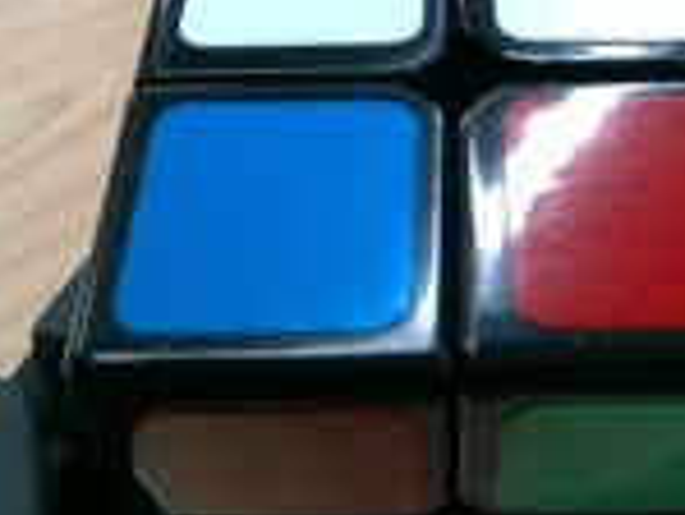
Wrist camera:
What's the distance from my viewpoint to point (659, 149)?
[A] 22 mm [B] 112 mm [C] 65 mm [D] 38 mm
[C] 65 mm
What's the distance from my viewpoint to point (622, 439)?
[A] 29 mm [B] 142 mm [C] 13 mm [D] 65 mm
[D] 65 mm
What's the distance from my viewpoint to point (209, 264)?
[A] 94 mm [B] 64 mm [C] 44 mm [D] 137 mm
[B] 64 mm
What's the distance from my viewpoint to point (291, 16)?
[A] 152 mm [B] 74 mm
[B] 74 mm
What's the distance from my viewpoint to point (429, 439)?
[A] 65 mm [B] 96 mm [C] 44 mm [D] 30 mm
[A] 65 mm
